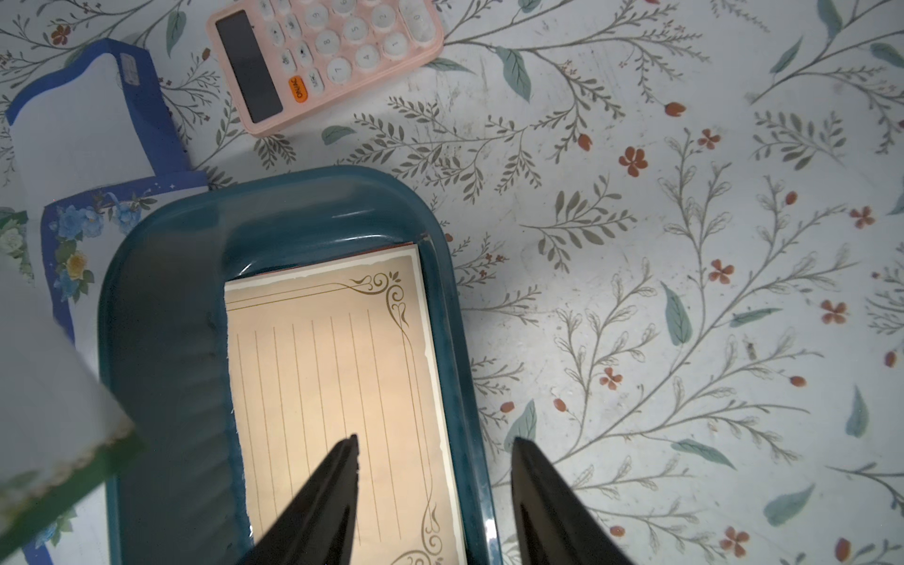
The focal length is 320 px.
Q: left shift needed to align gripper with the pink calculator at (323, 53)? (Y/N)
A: Y.
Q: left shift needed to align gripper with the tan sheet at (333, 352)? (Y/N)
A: Y.
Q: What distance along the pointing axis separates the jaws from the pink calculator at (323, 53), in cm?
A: 17.6 cm in the pointing direction.
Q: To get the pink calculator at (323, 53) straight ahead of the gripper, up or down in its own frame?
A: Shift up.
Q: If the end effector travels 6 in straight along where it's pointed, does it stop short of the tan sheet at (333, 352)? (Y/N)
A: N.
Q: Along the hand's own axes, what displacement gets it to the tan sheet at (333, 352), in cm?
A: It's 6.6 cm to the left, 3.9 cm down and 9.3 cm forward.
